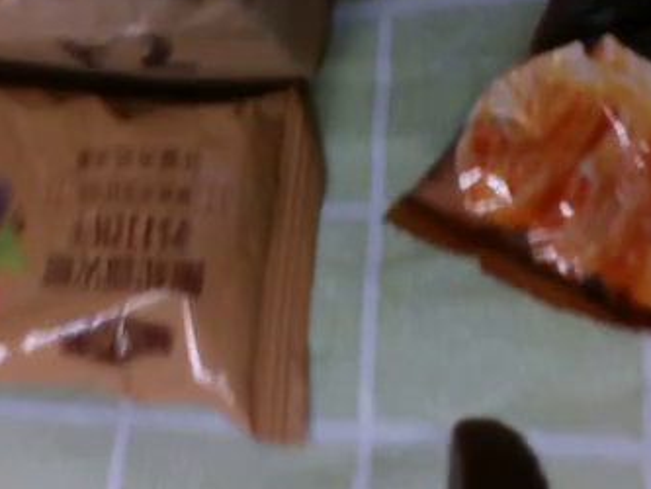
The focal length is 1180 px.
What distance separates the small orange-and-black snack packet @ (605, 178) from the camera (centimetres)? Answer: Its depth is about 19.0 centimetres.
So is the brown snack pack @ (8, 241) further from the camera than 10 centimetres, would you say? Yes or no? Answer: yes
Work out how far the spot at pixel (53, 400) is from the camera's viewpoint. Measure in centimetres. Answer: That's 23.4 centimetres.
Along the viewing direction, how far away is the spot at pixel (225, 433) (centimetres)? Answer: 22.0 centimetres, roughly.
Calculate the distance from the spot at pixel (4, 298) to the brown snack pack @ (8, 241). Measure in centimetres. Answer: That's roughly 1.0 centimetres.
